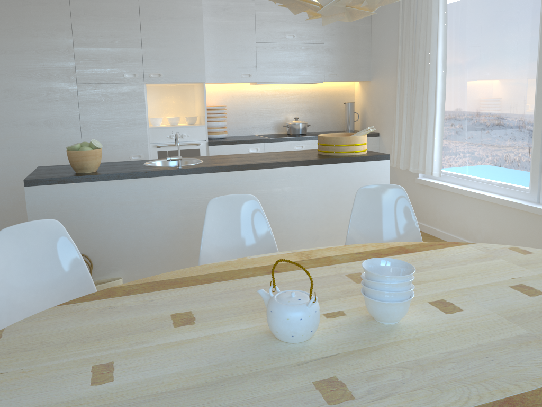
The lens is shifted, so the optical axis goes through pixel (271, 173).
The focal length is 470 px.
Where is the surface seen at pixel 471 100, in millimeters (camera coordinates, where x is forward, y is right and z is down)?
(4138, 1770, -648)

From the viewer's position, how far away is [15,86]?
163 inches

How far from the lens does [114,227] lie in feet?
9.36

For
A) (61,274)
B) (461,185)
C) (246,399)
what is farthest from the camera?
(461,185)

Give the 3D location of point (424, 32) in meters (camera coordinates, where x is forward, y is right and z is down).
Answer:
(4.41, 1.45, -1.33)

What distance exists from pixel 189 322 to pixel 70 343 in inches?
12.7

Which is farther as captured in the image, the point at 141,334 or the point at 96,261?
the point at 96,261

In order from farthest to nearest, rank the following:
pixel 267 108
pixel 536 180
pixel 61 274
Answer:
pixel 267 108 > pixel 536 180 > pixel 61 274

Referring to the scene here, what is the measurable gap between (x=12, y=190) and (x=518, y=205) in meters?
4.29

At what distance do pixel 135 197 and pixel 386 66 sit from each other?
11.2 ft

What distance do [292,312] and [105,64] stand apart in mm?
3799

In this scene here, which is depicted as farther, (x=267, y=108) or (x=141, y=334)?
(x=267, y=108)

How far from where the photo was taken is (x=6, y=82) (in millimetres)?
4127

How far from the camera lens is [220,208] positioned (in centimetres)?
232

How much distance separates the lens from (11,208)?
169 inches

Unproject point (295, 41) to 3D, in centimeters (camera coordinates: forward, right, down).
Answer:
(515, 26, -146)

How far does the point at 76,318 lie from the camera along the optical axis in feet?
4.67

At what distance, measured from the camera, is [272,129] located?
18.4 feet

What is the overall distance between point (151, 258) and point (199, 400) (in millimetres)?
2026

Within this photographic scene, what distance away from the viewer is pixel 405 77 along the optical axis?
15.5ft

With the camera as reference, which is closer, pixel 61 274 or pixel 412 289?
pixel 412 289

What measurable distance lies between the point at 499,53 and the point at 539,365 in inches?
129

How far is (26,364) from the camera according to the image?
1.17 m
